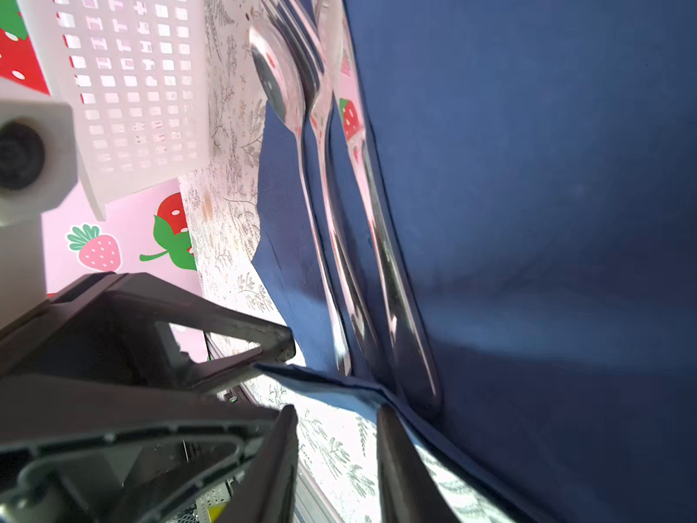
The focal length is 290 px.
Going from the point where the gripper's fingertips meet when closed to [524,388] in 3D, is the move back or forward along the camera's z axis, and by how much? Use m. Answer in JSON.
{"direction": "back", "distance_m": 0.018}

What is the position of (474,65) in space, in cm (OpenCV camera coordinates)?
(3.0, -4.4, 7.0)

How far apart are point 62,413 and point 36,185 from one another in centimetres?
6.6

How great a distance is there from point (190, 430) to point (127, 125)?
9.13 inches

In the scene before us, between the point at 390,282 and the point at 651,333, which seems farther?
the point at 390,282

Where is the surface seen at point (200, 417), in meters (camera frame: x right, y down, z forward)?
(-0.044, 0.043, 0.086)

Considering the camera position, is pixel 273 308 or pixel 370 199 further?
pixel 273 308

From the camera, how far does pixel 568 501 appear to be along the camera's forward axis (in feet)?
0.244

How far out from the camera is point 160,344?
13.0cm

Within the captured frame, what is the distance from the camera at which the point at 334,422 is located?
0.186 meters

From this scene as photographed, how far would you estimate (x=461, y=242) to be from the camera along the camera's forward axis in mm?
83

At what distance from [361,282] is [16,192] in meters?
0.116

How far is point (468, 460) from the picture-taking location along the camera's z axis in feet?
0.316

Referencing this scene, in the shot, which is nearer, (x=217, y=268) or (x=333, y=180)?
(x=333, y=180)

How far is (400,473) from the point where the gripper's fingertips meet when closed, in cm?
3.3

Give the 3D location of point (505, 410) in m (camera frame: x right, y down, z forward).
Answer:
(0.043, 0.038, 0.083)

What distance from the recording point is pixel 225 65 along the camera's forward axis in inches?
8.53

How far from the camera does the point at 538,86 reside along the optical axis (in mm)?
61

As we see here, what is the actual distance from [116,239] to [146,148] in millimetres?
429

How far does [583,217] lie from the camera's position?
6.0cm

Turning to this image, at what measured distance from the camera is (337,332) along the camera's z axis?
0.152m

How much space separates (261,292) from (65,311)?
0.152m

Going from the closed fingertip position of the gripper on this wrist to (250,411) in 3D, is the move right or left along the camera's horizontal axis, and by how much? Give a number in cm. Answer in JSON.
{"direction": "left", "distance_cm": 2.6}

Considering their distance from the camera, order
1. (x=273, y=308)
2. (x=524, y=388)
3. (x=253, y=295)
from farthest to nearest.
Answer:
1. (x=253, y=295)
2. (x=273, y=308)
3. (x=524, y=388)

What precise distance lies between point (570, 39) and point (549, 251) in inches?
1.52

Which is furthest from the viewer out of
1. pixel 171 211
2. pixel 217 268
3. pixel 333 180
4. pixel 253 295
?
pixel 171 211

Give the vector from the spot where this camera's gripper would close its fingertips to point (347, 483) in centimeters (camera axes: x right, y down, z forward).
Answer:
(0.4, 8.2, 9.2)
